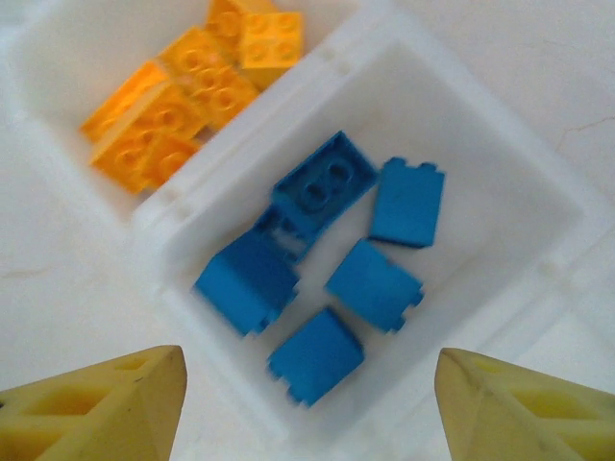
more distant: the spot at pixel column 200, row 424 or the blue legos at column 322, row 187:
The spot at pixel column 200, row 424
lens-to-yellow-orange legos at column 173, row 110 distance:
21.4 cm
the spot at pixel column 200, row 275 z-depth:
19.1 cm
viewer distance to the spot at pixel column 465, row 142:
16.7 cm
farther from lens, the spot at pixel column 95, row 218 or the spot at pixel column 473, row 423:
The spot at pixel column 95, row 218
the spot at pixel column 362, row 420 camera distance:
14.0 cm
